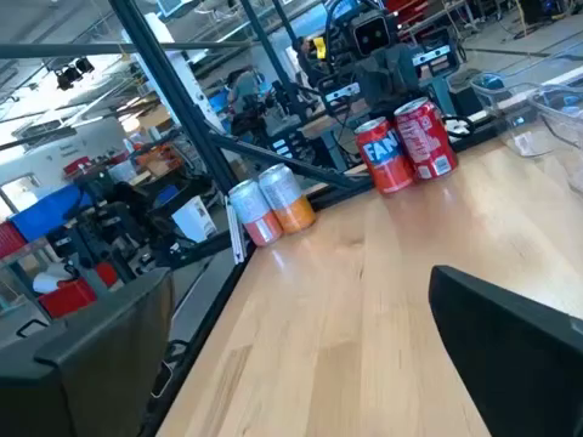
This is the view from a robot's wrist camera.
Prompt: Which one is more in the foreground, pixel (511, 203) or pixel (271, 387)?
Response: Pixel (271, 387).

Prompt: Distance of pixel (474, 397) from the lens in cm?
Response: 9.2 centimeters from the camera.

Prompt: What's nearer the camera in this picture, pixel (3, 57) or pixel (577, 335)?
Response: Pixel (577, 335) is nearer.

